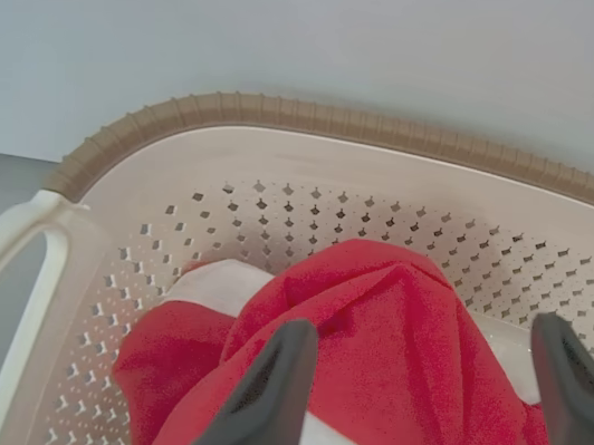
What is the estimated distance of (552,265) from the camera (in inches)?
9.63

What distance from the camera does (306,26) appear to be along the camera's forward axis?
20.1 centimetres

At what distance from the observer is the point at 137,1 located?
0.685 ft

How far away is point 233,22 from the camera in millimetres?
209

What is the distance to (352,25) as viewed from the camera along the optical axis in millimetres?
196
